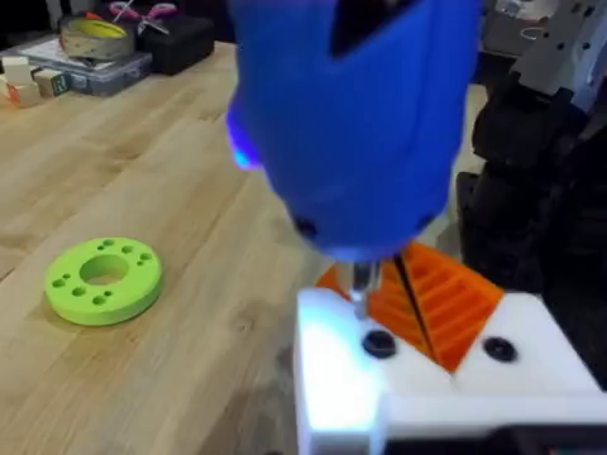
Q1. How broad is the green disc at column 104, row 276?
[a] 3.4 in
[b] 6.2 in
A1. a

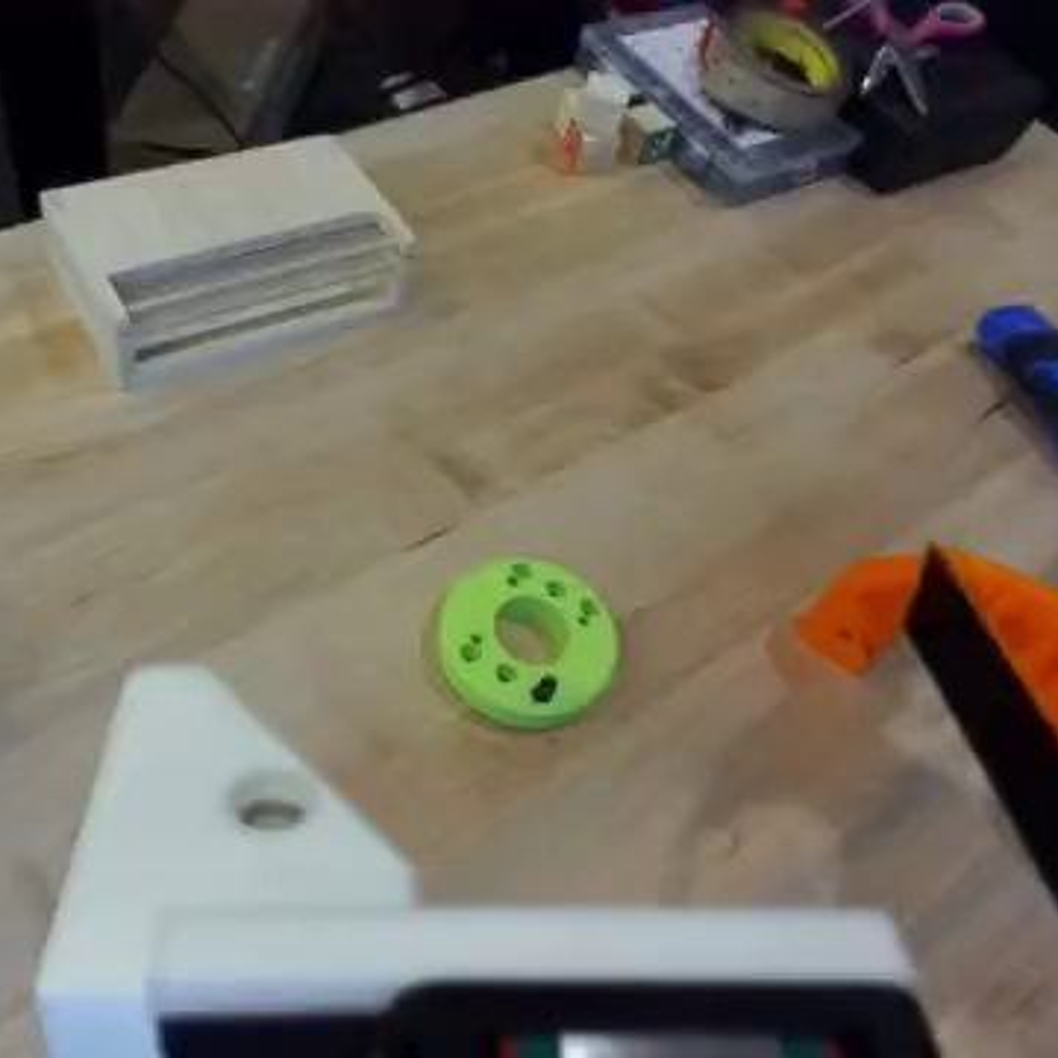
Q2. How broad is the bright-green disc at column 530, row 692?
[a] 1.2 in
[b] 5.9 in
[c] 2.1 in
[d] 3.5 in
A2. d

